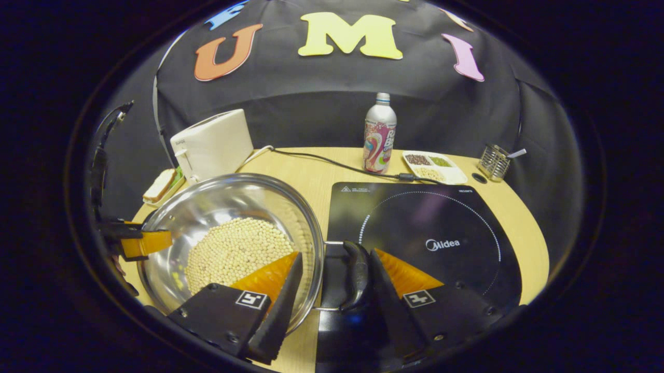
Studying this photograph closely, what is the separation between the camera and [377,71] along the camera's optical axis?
1.355 ft

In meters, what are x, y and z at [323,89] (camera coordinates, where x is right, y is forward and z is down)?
(-0.035, 0.465, -0.384)

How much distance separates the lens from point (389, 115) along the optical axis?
0.289 metres

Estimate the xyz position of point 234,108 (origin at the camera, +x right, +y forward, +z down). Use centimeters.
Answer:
(-37.4, 47.5, -35.3)

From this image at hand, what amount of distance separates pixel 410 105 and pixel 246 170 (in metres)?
0.589

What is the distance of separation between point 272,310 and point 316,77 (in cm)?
62.7

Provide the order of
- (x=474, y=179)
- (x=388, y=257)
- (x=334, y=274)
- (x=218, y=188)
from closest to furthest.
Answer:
(x=388, y=257), (x=334, y=274), (x=218, y=188), (x=474, y=179)

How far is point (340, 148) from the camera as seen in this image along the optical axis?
1.612 ft

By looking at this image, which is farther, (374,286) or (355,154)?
(355,154)

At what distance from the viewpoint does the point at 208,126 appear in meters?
0.249

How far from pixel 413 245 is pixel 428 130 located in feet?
1.885

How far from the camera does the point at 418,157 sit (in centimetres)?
42.0

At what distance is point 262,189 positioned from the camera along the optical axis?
0.222 meters

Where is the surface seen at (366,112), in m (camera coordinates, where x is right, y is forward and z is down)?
(0.113, 0.514, -0.309)

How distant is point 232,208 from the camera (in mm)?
233

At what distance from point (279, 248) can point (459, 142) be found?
78.6 cm

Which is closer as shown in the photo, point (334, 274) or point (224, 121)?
point (334, 274)

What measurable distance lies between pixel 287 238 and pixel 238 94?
604mm

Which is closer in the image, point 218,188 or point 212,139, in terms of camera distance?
point 218,188

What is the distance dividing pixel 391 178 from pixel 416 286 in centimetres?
30.2

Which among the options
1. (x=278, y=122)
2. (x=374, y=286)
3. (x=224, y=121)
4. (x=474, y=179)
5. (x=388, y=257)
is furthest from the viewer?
(x=278, y=122)

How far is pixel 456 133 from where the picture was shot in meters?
0.526

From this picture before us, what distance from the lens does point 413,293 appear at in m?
0.067
